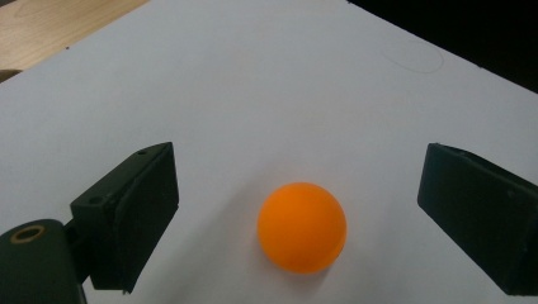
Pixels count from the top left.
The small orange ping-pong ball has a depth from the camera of eleven centimetres.
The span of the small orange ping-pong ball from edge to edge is four centimetres.
